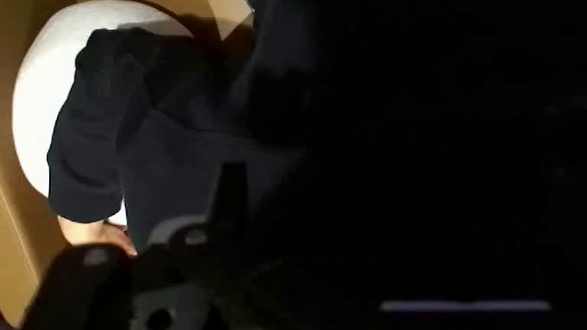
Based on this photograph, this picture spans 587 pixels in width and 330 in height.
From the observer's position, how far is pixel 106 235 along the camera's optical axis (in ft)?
2.397

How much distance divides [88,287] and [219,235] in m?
0.029

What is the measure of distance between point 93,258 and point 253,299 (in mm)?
35

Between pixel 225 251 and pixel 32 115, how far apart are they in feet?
2.018

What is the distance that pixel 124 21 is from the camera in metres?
0.628

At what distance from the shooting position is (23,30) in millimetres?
690

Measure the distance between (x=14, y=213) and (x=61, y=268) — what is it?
0.735 metres

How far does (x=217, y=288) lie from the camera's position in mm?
101

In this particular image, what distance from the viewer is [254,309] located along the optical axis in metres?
0.091

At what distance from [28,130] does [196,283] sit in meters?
0.639

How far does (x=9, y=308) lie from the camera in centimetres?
91.1

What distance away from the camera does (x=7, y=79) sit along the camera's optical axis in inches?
27.00

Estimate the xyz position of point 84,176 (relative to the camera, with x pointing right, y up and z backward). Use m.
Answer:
(-0.224, -0.011, -0.608)

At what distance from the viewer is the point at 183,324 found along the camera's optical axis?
0.118 m

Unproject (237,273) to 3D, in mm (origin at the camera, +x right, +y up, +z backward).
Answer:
(-10, -19, -101)

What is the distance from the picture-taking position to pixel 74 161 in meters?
0.598

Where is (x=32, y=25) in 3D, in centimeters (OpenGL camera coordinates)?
(-32.8, 17.6, -70.1)
